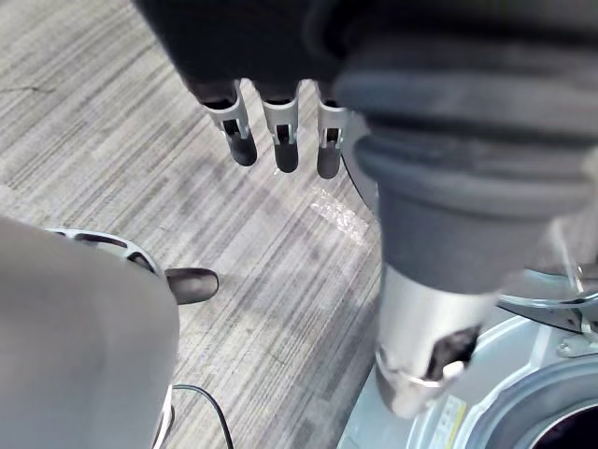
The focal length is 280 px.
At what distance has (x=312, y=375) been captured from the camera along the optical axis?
600mm

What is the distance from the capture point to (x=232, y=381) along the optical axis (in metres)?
0.553

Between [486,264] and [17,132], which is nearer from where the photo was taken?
[486,264]

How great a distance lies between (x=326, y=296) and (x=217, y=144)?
415 millimetres

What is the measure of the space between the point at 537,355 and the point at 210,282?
0.525 metres

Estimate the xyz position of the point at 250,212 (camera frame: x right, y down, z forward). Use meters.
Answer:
(-0.121, -0.045, 0.620)

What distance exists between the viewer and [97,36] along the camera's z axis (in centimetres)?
58.8

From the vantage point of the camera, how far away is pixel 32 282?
0.142 meters

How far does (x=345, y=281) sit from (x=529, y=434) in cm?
39.7

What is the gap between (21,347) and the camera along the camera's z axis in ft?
0.415

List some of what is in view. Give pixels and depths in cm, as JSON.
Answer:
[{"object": "floor", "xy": [121, 140], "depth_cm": 56.2}]

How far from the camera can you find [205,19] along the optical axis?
2.27 inches

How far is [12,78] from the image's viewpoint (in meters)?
0.526

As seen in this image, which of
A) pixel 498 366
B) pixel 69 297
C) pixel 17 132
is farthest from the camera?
pixel 17 132

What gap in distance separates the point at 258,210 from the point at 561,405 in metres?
0.559

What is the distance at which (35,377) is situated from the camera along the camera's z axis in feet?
0.424

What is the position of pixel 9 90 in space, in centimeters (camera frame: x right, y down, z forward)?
(-55.5, -26.8, 52.1)

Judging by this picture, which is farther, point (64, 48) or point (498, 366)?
point (64, 48)
